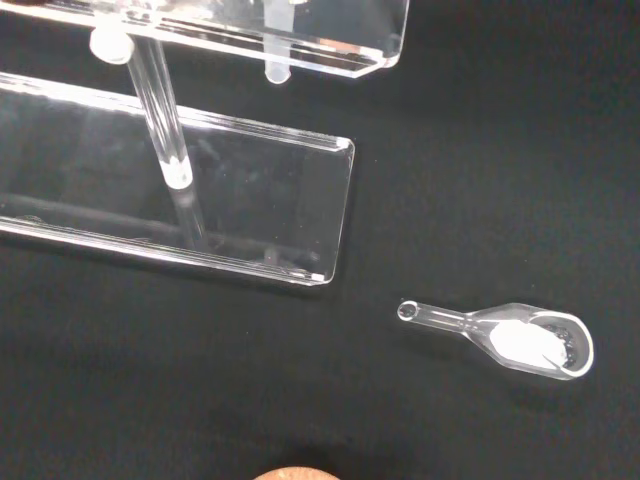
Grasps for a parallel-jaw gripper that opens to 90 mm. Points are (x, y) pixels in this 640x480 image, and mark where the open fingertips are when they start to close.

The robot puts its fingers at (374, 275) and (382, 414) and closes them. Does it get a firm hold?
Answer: No

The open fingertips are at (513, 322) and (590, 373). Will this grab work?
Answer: No

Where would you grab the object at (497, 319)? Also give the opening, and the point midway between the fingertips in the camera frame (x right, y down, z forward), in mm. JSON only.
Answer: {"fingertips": [[543, 398], [548, 298]], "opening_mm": 58, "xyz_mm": [124, 59, 342]}

